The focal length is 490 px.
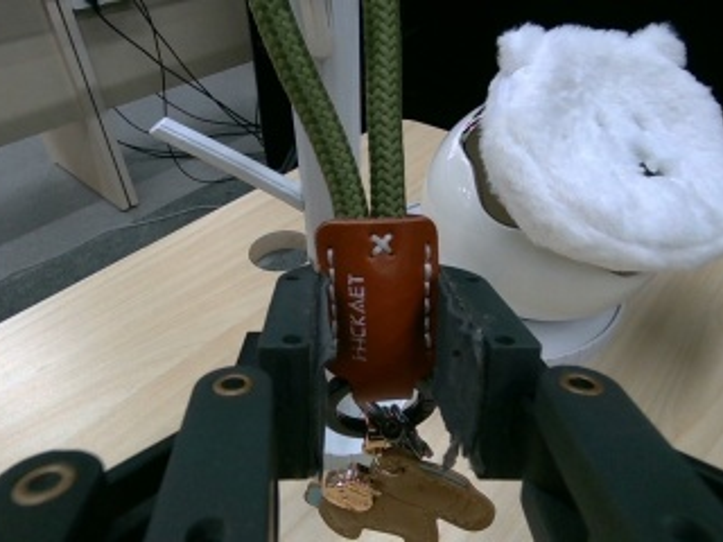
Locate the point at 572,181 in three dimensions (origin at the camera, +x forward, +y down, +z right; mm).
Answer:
(202, -36, 85)

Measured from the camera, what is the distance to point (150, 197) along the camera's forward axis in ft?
5.393

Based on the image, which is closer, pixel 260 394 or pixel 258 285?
pixel 260 394

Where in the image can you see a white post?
(342, 68)

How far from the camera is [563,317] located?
0.261 meters

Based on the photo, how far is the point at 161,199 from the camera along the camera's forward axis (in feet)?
5.339

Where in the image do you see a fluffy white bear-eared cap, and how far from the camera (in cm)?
[608,141], 22.9 cm

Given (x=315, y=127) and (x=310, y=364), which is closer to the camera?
(x=310, y=364)

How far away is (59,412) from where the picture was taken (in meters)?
0.257

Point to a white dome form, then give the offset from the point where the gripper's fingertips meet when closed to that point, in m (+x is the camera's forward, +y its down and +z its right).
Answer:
(529, 272), offset (0.121, -0.007, 0.074)

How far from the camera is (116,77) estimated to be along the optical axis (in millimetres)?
1355

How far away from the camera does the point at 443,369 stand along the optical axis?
95mm

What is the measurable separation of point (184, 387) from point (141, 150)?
6.121 ft

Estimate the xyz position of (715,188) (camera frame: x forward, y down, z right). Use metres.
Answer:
(0.234, -0.038, 0.164)

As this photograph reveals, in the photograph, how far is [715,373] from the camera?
277 millimetres

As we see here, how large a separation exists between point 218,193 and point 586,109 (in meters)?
1.555

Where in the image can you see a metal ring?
(367,409)

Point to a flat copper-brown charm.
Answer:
(405, 502)

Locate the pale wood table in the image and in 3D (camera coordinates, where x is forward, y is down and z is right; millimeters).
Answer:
(86,339), at (295, 43, -170)

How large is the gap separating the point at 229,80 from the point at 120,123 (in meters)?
0.477

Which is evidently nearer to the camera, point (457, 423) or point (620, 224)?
point (457, 423)

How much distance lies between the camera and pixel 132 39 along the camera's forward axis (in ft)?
4.353
